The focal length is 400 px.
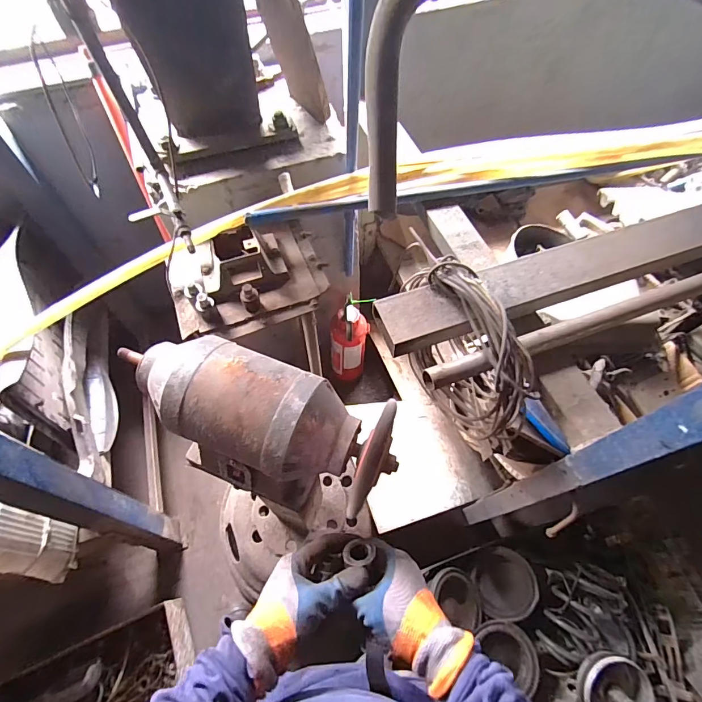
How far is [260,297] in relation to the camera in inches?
34.09

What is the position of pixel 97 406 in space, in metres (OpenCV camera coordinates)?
(-0.807, 0.176, 1.265)

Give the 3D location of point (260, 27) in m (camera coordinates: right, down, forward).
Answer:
(-0.223, -0.796, 0.977)

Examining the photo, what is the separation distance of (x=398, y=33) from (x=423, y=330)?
16.20 inches

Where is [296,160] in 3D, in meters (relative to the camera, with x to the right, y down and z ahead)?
(-0.131, -0.460, 0.957)

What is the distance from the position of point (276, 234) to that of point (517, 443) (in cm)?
83.1

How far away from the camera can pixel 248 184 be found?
96.0 cm

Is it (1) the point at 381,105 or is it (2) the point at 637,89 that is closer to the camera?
(1) the point at 381,105

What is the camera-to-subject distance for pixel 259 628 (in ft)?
1.212

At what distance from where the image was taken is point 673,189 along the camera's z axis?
157.9 cm

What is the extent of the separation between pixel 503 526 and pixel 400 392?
586mm

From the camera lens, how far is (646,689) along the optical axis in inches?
41.48

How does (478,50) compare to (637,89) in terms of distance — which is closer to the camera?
(478,50)

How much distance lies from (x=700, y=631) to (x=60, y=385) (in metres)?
2.000

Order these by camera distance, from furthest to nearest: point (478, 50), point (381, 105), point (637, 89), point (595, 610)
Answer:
point (637, 89) → point (478, 50) → point (595, 610) → point (381, 105)

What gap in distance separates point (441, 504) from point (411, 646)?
3.074 ft

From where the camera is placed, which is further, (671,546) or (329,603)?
(671,546)

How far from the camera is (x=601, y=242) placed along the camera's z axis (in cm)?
78.4

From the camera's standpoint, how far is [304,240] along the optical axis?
0.968 metres

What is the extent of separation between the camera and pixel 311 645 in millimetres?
1039

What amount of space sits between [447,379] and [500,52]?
1.336 metres

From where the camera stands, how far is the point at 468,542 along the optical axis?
4.411 feet

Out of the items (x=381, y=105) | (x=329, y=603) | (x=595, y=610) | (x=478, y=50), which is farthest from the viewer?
(x=478, y=50)
